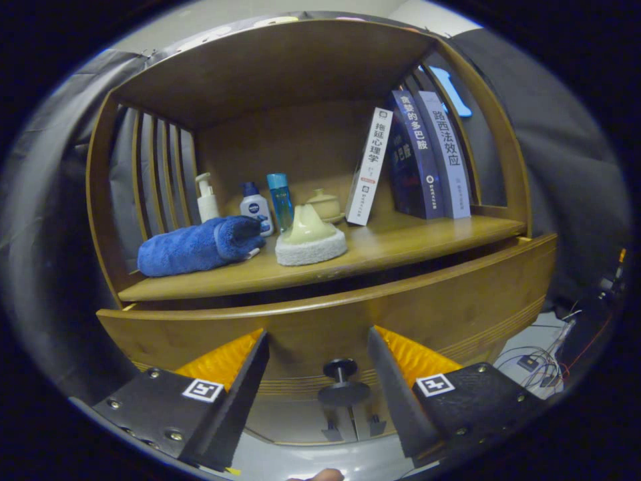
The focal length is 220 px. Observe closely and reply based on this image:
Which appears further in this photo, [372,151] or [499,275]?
[372,151]

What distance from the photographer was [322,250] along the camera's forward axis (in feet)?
0.656

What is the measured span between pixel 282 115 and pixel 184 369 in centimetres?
60.1

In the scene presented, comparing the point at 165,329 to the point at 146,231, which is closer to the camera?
the point at 165,329

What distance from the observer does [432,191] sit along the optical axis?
30.7 cm

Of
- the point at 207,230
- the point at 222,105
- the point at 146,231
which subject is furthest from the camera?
the point at 222,105

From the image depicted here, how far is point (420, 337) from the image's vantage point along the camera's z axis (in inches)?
5.50

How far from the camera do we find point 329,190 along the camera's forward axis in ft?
1.702

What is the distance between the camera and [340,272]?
182 mm

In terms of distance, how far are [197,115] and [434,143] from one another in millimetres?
510

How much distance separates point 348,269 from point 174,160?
459 millimetres

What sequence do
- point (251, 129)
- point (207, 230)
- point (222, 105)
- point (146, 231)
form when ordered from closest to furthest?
1. point (207, 230)
2. point (146, 231)
3. point (222, 105)
4. point (251, 129)

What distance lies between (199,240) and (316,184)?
0.350 m

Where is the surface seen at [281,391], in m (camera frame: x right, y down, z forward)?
(-0.032, 0.143, 0.137)

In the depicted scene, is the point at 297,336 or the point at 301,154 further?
the point at 301,154

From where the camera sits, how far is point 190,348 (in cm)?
13.8

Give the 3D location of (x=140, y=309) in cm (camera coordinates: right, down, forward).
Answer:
(-21.7, 9.2, 18.3)

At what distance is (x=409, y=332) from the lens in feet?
0.457

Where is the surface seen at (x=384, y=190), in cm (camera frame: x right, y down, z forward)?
(15.1, -13.7, 49.4)

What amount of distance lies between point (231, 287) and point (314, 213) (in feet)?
0.389

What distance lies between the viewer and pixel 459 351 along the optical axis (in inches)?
5.53

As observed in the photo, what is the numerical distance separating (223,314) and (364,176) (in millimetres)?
312

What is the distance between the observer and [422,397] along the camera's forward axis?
0.053 metres
